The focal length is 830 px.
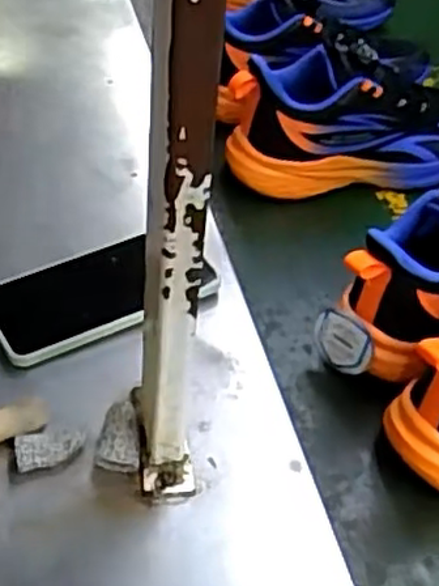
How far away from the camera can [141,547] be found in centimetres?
46.1

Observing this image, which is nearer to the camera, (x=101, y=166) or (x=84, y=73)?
(x=101, y=166)

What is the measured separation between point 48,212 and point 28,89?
17.8cm

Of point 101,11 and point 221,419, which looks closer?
point 221,419

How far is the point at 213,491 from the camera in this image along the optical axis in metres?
0.489

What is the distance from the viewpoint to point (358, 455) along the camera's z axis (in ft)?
1.769

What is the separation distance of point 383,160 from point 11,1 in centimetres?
47.2

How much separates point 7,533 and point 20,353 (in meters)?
0.119

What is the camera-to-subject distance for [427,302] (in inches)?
21.37

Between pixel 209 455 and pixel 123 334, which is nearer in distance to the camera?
pixel 209 455

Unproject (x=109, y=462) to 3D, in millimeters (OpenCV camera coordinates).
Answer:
(-65, 99, 486)

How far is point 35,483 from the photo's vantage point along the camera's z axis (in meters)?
0.482

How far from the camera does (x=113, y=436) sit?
0.493 m

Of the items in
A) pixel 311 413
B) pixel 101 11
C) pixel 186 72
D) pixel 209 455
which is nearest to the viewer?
pixel 186 72

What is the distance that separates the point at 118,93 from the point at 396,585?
523mm

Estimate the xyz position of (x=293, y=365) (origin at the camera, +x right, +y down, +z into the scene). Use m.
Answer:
(0.052, 0.051, 0.594)

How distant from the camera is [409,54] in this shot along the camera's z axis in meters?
0.813

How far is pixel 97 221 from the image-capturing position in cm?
66.4

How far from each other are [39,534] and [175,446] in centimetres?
9.0

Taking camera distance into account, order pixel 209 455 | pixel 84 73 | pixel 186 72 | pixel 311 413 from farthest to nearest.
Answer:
pixel 84 73 > pixel 311 413 > pixel 209 455 > pixel 186 72

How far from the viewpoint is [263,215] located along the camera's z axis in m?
0.730

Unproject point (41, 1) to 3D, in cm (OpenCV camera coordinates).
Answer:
(-20.3, -33.0, 92.1)

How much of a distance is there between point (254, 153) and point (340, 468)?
28.6 cm
